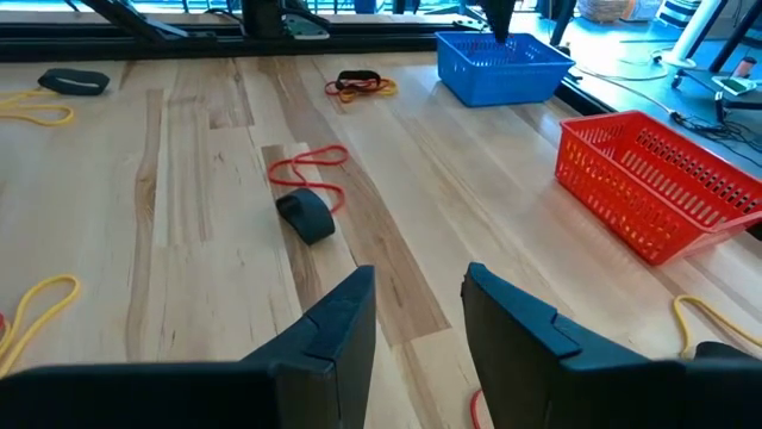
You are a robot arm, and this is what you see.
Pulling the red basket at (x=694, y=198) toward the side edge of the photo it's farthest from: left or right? left
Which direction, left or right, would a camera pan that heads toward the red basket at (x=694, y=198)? right
